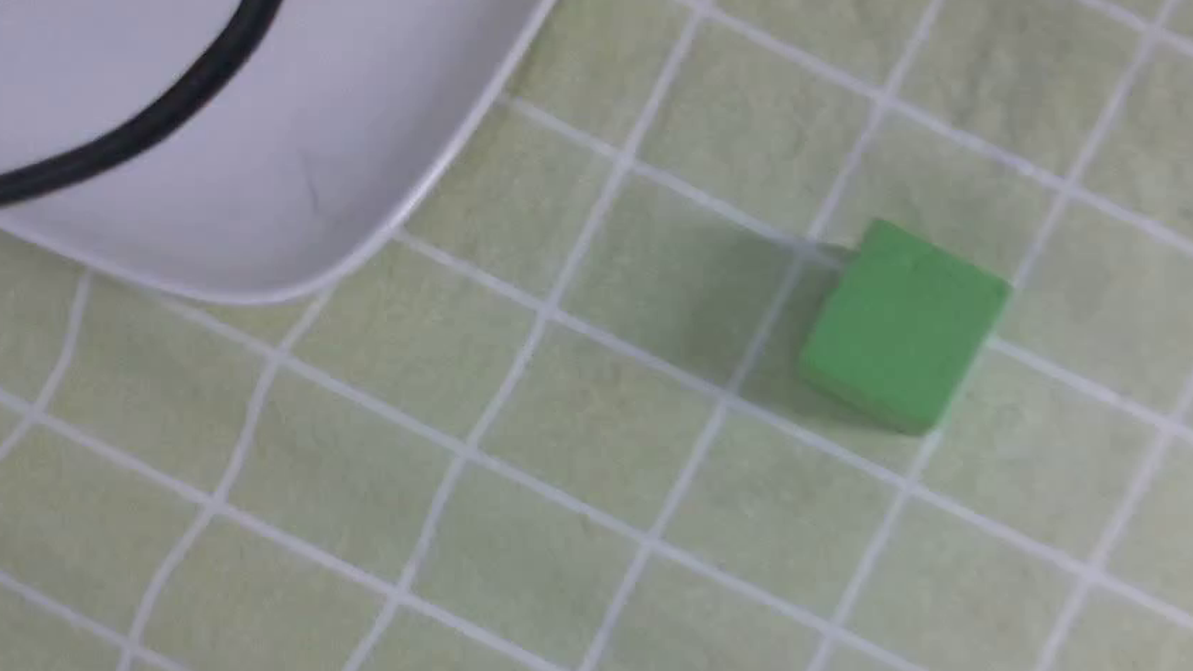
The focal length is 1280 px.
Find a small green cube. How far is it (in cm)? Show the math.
Pixel: (912, 308)
Edge pixels: (833, 292), (969, 365)
Size in the image = √((969 − 833)² + (365 − 292)²) = 154 px
True size ≈ 3.3 cm
Distance = focal length × true size ÷ size in the image = 1280 × 3.3 ÷ 154 = 27.4 cm
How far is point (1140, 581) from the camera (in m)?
0.30
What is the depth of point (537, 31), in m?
0.31
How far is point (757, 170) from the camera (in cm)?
30.7
